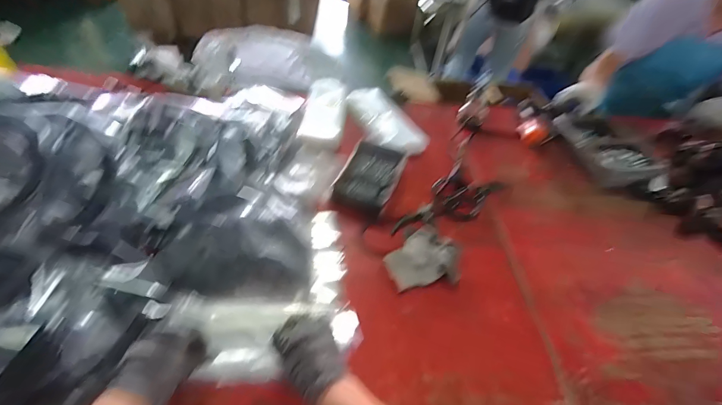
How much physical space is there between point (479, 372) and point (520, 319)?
0.424 ft

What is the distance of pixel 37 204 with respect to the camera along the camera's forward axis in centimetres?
51.3

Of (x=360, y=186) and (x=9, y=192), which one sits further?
(x=360, y=186)

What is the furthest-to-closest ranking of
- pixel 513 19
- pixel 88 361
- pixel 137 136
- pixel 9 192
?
pixel 513 19
pixel 137 136
pixel 9 192
pixel 88 361

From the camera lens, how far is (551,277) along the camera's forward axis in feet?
2.203

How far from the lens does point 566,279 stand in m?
0.672

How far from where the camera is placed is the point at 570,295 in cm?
64.4

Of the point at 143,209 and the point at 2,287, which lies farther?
the point at 143,209

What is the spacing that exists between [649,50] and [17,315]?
1.762 m

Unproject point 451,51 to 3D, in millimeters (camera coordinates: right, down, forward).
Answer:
(571, -949, 2166)

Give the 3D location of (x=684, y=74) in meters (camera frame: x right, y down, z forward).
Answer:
(1.116, -0.442, 1.186)

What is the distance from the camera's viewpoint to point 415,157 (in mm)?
921

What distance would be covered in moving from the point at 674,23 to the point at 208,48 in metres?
1.549

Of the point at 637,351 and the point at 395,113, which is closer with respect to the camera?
the point at 637,351

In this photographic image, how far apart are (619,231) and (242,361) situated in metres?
0.812

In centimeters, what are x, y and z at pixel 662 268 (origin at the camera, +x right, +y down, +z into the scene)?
(64.0, 14.0, 73.1)

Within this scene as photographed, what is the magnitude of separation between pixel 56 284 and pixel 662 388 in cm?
90.4

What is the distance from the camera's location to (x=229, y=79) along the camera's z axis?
3.349ft

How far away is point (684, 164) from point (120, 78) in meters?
1.667

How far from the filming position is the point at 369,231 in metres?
0.708

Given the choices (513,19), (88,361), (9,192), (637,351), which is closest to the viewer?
(88,361)

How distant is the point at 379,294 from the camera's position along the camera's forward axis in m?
0.606

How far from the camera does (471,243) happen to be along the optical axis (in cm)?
70.2
